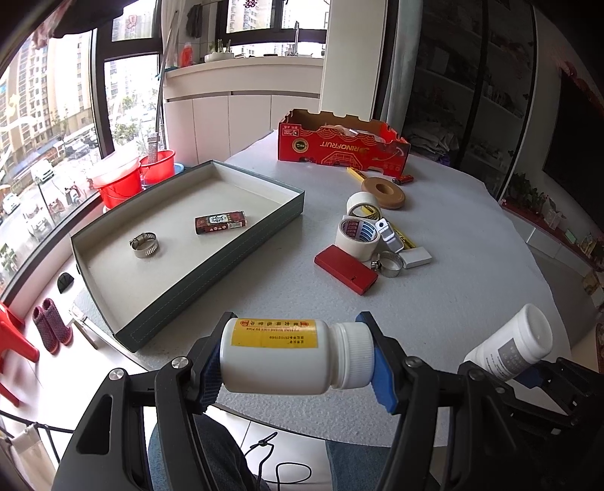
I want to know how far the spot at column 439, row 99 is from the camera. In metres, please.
about 1.000 m
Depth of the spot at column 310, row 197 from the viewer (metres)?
about 0.374 m
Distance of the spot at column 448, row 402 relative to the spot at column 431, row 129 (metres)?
about 1.381 m
